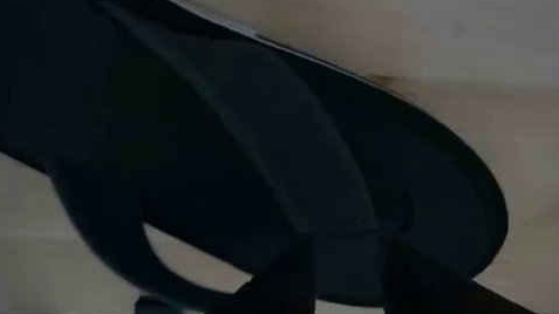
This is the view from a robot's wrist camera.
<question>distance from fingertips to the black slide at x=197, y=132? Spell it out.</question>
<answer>Ten centimetres.</answer>
